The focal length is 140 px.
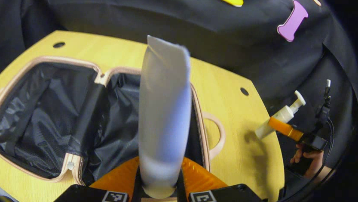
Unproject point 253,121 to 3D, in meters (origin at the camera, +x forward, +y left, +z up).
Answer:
(0.456, -0.283, -0.088)

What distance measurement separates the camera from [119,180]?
8.3 cm

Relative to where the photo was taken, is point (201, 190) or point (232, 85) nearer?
point (201, 190)

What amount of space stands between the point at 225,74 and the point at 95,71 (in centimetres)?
52.7

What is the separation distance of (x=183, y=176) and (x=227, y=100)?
1.379 feet

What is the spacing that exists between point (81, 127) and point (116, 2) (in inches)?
19.09

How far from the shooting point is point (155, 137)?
0.263 feet

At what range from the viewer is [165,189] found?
0.09 metres

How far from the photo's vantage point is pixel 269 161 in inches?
14.03

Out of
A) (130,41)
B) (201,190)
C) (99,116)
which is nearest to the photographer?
(201,190)

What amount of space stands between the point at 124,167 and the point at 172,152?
2.26 inches

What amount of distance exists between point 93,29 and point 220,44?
1.768ft

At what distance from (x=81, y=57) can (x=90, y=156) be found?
1.173 feet

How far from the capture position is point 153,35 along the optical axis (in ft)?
1.55

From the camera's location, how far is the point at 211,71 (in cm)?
56.4

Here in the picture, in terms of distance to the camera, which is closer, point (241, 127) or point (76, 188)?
point (76, 188)

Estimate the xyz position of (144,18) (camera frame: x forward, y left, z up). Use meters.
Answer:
(0.404, 0.118, 0.346)

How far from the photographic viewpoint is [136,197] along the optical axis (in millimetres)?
66

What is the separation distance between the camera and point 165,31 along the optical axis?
1.514 feet

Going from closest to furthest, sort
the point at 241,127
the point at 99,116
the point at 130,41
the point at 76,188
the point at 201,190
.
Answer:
the point at 76,188 < the point at 201,190 < the point at 99,116 < the point at 241,127 < the point at 130,41

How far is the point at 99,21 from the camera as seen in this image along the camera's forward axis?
38.2cm

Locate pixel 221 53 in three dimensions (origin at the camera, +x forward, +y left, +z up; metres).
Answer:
(0.550, -0.193, 0.231)

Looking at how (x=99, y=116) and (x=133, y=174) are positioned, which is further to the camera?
(x=99, y=116)
